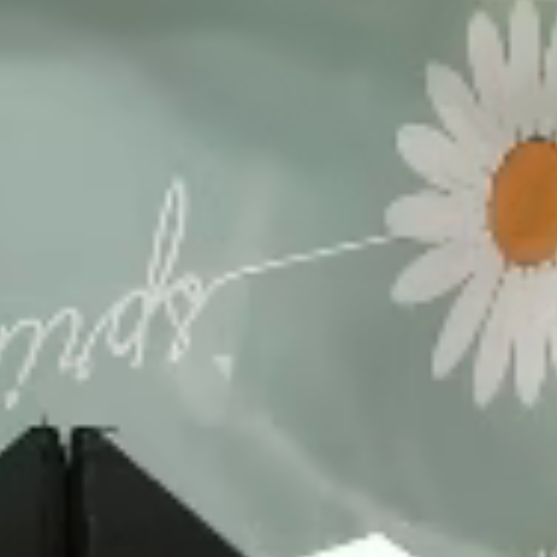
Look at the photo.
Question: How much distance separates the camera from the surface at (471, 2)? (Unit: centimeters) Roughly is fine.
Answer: 40 centimeters

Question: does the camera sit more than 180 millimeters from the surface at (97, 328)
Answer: yes

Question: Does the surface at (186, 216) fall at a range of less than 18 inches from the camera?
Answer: yes

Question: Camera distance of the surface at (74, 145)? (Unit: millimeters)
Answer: 324 millimeters

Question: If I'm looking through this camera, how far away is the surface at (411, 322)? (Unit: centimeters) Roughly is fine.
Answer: 41 centimeters

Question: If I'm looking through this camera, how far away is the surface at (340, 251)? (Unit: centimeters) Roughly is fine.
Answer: 38 centimeters

